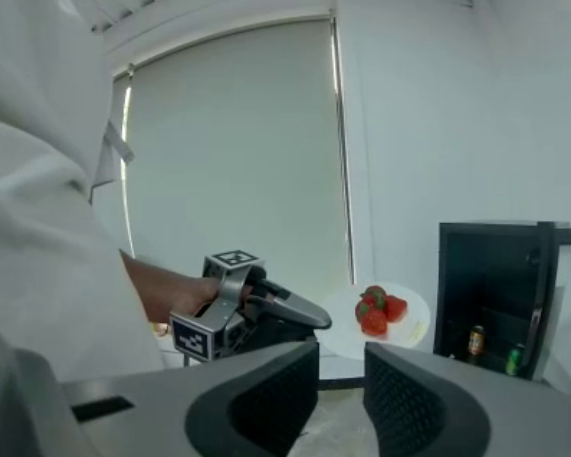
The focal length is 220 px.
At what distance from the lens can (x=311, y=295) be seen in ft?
4.317

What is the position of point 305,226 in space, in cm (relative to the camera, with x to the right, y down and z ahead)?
(11.7, -1.3, 129.0)

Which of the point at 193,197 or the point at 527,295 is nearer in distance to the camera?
the point at 527,295

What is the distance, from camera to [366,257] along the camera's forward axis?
110.8 cm

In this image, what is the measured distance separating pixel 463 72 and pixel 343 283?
156.3 centimetres

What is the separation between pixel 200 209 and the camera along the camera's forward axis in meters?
1.480

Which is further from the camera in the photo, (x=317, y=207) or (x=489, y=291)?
(x=317, y=207)

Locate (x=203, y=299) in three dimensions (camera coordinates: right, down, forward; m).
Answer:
(-0.100, 0.082, 0.256)

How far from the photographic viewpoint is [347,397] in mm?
1144

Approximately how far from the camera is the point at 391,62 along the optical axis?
3.332ft

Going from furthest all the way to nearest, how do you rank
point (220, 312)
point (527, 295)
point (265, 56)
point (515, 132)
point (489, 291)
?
point (265, 56) → point (515, 132) → point (489, 291) → point (527, 295) → point (220, 312)

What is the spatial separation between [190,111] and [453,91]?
174.1cm

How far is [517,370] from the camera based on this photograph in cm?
40.2

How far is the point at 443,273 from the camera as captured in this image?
0.640m

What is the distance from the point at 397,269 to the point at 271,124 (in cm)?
115.5

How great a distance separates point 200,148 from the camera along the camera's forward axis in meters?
1.463

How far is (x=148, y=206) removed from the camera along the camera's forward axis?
1609 mm

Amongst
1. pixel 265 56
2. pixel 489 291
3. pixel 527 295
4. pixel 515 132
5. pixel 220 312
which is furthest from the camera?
pixel 265 56

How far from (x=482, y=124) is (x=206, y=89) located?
6.034 feet

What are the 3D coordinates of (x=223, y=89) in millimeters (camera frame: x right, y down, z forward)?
(-466, -943, 1410)

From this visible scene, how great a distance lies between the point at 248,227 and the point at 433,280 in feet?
3.818

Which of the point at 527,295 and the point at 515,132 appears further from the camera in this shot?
the point at 515,132

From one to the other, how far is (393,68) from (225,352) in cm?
150.4
